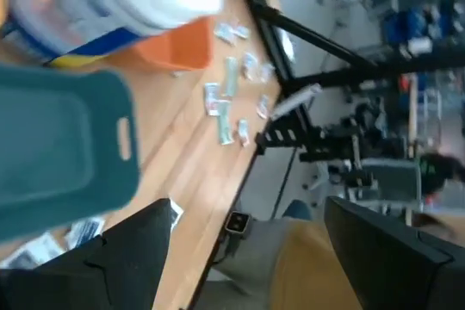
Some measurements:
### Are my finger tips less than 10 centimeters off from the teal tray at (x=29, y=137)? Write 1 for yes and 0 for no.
0

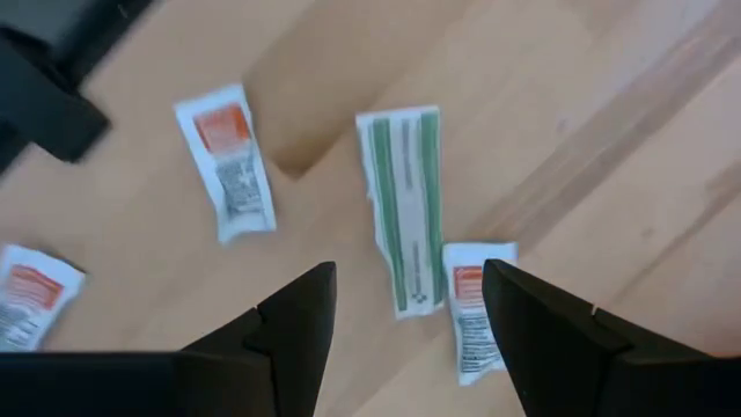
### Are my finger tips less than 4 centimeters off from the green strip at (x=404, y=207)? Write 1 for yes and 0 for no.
0

